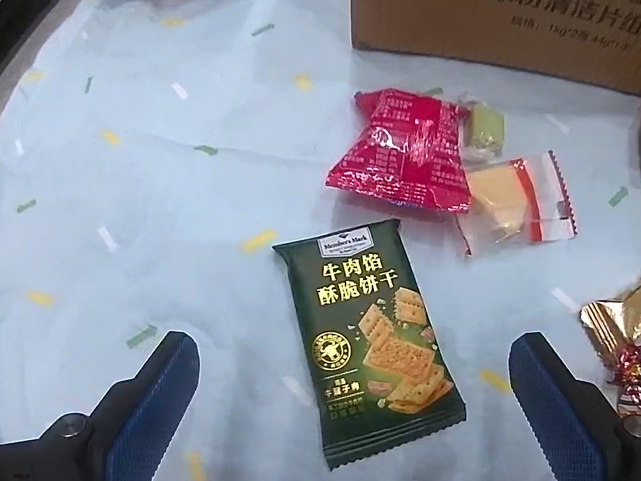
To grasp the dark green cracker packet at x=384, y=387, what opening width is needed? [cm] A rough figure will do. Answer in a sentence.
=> The span of the dark green cracker packet at x=384, y=387 from edge to edge is 5 centimetres.
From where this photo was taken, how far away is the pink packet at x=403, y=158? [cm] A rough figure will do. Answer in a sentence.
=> From the lens, the pink packet at x=403, y=158 is about 17 centimetres away.
